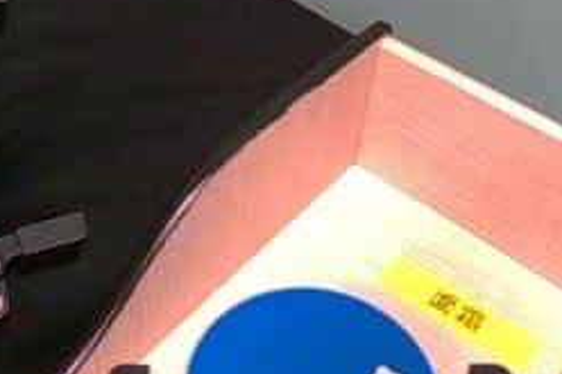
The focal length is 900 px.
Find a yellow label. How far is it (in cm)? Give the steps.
Pixel: (413, 282)
Endpoints: (388, 268), (532, 358)
Apparent size = sqrt((532 - 388)**2 + (358 - 268)**2) = 170 px
Real size ~ 4.9 cm
Distance = focal length * real size / apparent size = 900 * 4.9 / 170 = 25.9 cm
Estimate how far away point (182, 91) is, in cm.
46.1
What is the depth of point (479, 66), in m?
0.470
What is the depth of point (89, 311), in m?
0.357
